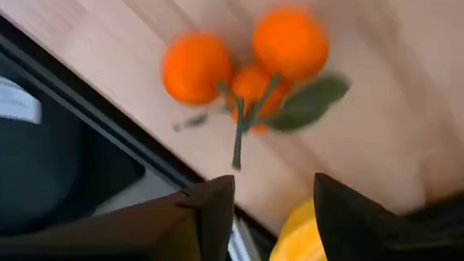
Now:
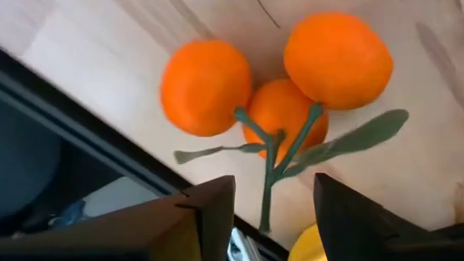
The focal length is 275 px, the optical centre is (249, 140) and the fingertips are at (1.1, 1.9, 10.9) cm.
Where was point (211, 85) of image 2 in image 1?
[200, 67]
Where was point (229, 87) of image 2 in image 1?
[213, 67]
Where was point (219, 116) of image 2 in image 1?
[206, 89]
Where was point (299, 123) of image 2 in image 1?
[264, 88]
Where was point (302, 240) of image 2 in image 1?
[290, 220]
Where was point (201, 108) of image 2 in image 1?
[192, 84]
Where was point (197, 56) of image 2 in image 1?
[189, 46]
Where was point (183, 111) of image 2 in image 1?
[179, 87]
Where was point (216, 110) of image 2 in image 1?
[203, 85]
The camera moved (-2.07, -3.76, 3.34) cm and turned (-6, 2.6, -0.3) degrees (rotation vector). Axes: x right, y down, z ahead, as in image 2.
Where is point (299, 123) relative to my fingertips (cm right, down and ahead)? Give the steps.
Match in image 1: (264, 88)
Lens distortion: small
Without the rotation = (264, 88) rotated by (6, -2.6, 0.3) degrees = (252, 58)
Disparity in y = 58 − 123 = -65 px
Pixels from centre = 58 − 140 = -82 px
Depth = (focal length × move down − pixels from centre × move ahead) / disparity = (275 × (-3.76) − (-82) × 3.34) / (-65) = (-1034 − (-273.88)) / (-65) = -760.12 / (-65) = 11.7 cm
Right of the camera = (x − centre x) × depth / focal length = (299 − 249) × 11.7 / 275 = 2.1 cm
Down from the camera = (y − centre y) × depth / focal length = (123 − 140) × 11.7 / 275 = -0.7 cm
Offset = (right, down, depth) − fingertips = (2.1, -0.7, 11.7) − (1.1, 1.9, 10.9) = (1.0, -2.6, 0.8) cm
Between the fingers? no
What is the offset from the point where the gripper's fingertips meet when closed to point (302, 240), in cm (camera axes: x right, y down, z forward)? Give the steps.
Match in image 1: (290, 220)
Lens distortion: small
Without the rotation = (290, 220) rotated by (6, -2.6, 0.3) degrees = (276, 189)
Disparity in y = 189 − 240 = -51 px
Pixels from centre = 189 − 140 = 49 px
Depth = (focal length × move down − pixels from centre × move ahead) / disparity = (275 × (-3.76) − 49 × 3.34) / (-51) = (-1034 − 163.66) / (-51) = -1197.66 / (-51) = 23.5 cm
Right of the camera = (x − centre x) × depth / focal length = (302 − 249) × 23.5 / 275 = 4.5 cm
Down from the camera = (y − centre y) × depth / focal length = (240 − 140) × 23.5 / 275 = 8.5 cm
Offset = (right, down, depth) − fingertips = (4.5, 8.5, 23.5) − (1.1, 1.9, 10.9) = (3.4, 6.6, 12.6) cm
Between the fingers? no
